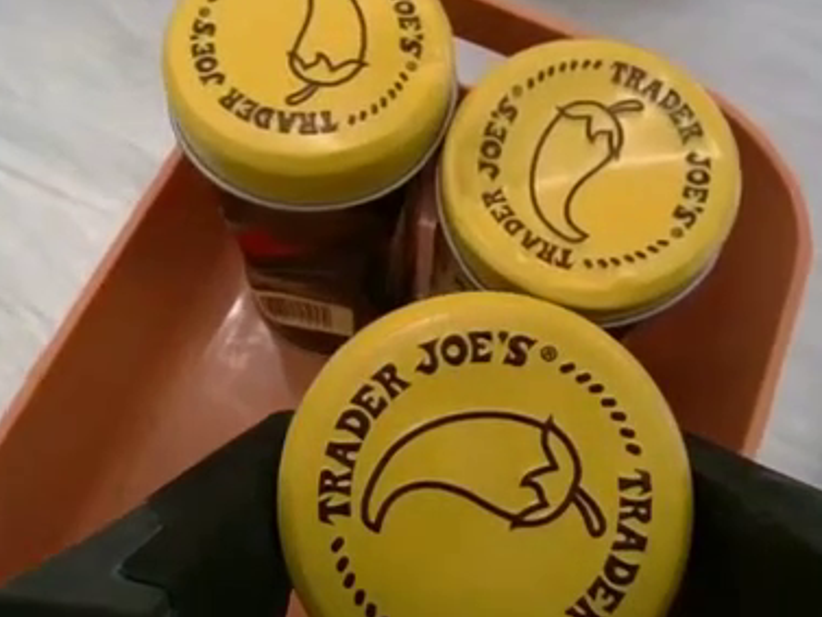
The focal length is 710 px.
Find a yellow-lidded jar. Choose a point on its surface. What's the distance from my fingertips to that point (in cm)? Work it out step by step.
Where the fingertips would meet: at (470, 441), depth ≈ 10.9 cm
Yellow-lidded jar: at (482, 498), depth ≈ 7.8 cm
Forward = object depth - fingertip depth = 7.8 - 10.9 = -3.1 cm
Right of the fingertips ≈ -0.2 cm
Down from the fingertips ≈ 0.1 cm
Total distance = sqrt(forward^2 + right^2 + down^2) = sqrt((-3.1)^2 + (-0.2)^2 + 0.1^2) = 3.1 cm
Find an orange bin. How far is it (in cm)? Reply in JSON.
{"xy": [118, 393], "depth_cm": 18.5}
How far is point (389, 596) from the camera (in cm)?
7.7
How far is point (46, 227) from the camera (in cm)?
21.8
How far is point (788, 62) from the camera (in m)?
0.253
